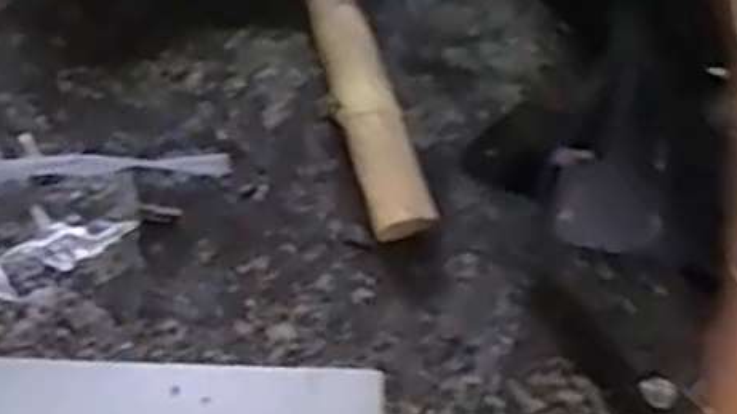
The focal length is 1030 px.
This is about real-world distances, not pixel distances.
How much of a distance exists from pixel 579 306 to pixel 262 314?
0.129 meters

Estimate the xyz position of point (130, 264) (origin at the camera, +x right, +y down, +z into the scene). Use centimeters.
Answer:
(-9.2, 2.2, 39.8)

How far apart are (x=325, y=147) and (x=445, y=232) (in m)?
0.064

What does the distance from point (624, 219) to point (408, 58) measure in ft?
0.560

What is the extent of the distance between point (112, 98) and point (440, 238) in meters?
0.157

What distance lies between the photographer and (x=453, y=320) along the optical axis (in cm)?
41.7

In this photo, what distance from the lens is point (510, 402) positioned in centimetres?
40.5

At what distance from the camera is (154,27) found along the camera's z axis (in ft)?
1.538

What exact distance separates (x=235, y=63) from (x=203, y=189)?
0.066m

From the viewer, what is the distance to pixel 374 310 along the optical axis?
0.417 meters

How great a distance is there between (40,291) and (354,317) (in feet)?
0.397

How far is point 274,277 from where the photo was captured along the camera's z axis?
42.1 cm

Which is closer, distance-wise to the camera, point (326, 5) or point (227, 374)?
point (227, 374)

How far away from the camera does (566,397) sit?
1.335 feet

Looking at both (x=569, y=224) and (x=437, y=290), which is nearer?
(x=569, y=224)

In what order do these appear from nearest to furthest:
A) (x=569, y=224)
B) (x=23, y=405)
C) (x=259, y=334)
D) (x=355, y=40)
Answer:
(x=569, y=224) < (x=23, y=405) < (x=259, y=334) < (x=355, y=40)

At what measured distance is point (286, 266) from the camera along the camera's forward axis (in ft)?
1.391

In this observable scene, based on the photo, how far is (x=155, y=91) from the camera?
456 millimetres

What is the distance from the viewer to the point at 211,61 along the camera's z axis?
0.465m

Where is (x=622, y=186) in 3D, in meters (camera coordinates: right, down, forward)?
(0.084, -0.007, 0.342)

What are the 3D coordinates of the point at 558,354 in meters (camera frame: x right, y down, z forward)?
(0.076, 0.059, 0.414)

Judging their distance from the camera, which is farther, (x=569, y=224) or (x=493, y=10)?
(x=493, y=10)

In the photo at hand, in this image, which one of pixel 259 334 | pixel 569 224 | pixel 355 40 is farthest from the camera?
pixel 355 40
